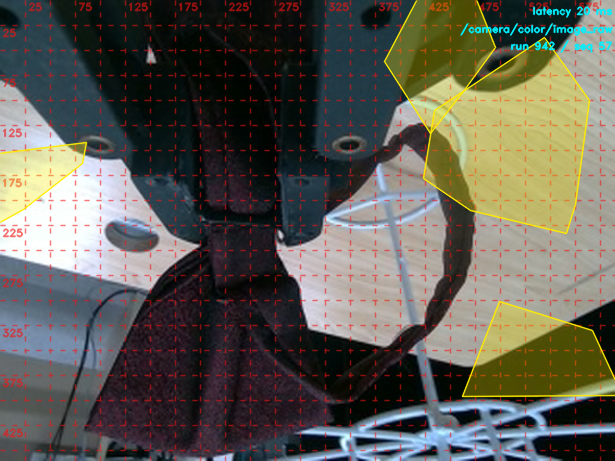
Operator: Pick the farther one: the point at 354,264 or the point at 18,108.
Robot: the point at 354,264
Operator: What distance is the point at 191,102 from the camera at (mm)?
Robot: 81 millimetres
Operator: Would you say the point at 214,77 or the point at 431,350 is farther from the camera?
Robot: the point at 431,350
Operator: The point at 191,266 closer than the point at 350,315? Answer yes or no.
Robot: yes
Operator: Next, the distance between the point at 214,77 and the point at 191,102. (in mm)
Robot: 8 millimetres
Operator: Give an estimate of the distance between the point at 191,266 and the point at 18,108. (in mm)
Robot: 270 millimetres
